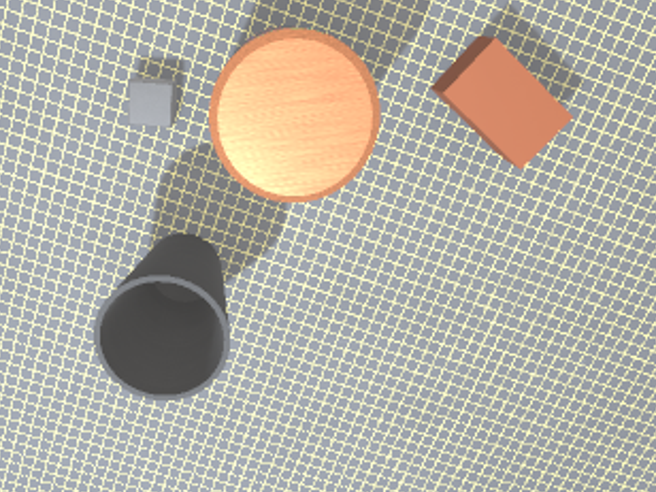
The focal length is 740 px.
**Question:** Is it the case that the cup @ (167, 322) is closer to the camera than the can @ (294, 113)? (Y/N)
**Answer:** N

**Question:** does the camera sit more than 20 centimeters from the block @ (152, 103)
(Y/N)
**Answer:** Y

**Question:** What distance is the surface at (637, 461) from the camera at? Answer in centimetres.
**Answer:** 51.5 centimeters

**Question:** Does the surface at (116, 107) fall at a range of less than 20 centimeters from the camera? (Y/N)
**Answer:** N

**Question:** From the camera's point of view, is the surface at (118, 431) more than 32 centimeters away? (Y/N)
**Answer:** Y

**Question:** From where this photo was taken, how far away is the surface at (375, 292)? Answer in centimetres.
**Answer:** 46.4 centimeters

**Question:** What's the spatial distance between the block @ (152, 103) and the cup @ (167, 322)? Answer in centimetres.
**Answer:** 12.4 centimeters

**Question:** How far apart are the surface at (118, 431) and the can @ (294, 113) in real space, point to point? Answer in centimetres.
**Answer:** 27.0 centimeters

